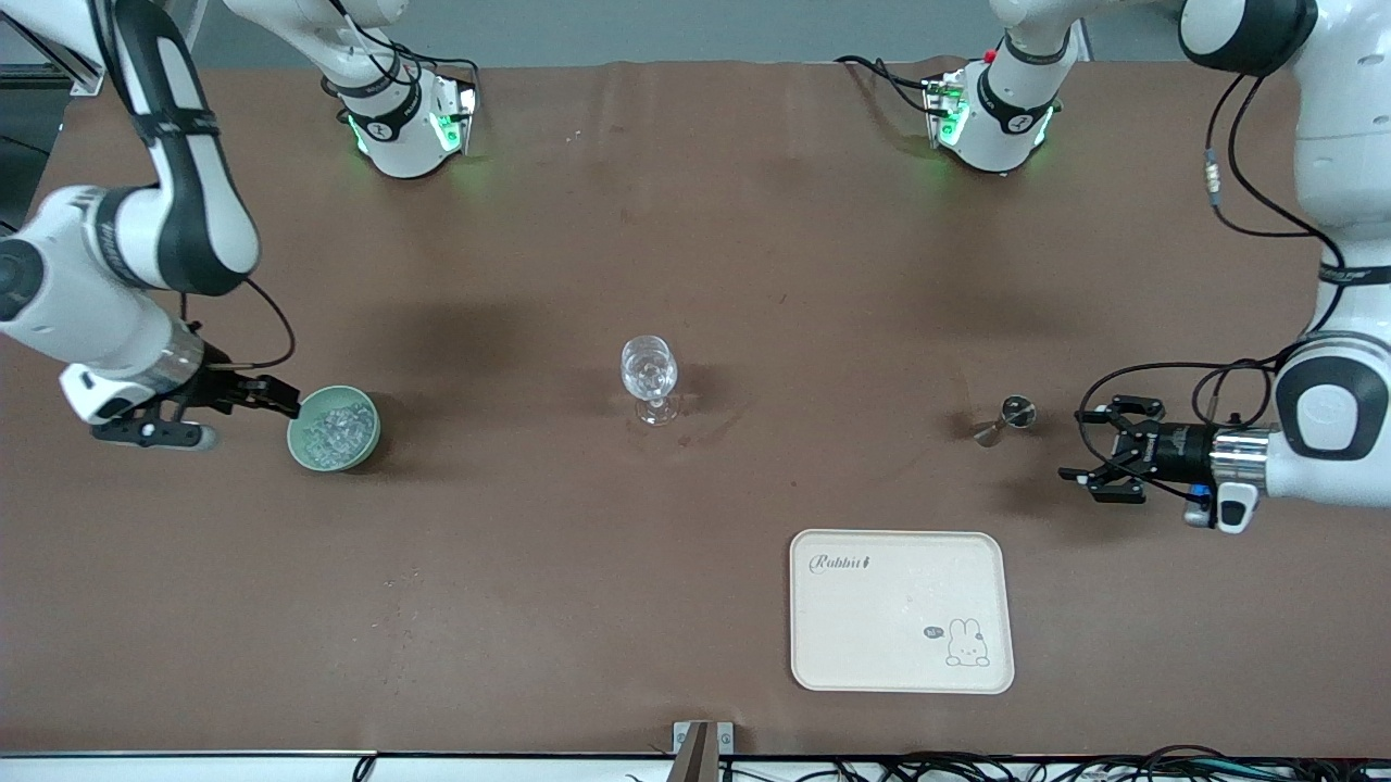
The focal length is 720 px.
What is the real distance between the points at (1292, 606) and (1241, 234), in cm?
62.7
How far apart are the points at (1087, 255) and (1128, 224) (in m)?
0.106
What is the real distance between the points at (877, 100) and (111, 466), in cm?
143.1
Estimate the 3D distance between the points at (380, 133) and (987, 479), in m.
1.130
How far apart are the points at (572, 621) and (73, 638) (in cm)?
71.3
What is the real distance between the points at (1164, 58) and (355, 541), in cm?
166.8
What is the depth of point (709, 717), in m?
0.966
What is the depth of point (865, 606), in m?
1.018
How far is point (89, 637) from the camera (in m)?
1.023
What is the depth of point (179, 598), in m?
1.040
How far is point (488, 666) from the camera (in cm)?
100.6
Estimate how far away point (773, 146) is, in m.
1.291
